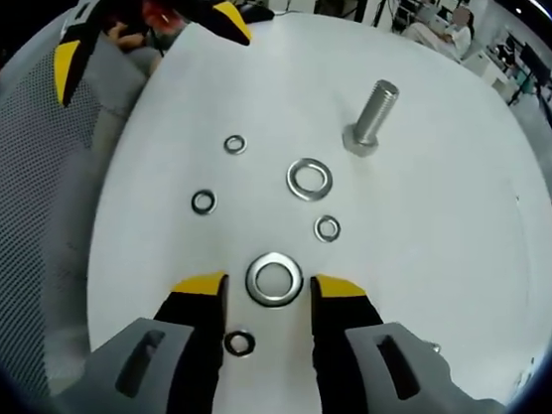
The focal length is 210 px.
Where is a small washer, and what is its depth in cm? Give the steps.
Location: (305, 195)
Edge pixels: (287, 179), (332, 179)
Span in pixels = 332 − 287 = 45 px
Actual span ≈ 3.5 cm
Distance from the camera = focal length × actual span / span in pixels = 210 × 3.5 / 45 = 16.3 cm
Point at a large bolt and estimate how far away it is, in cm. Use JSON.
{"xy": [359, 135], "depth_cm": 15.6}
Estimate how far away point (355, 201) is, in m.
0.149
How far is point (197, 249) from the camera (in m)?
0.131
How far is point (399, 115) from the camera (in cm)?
19.8
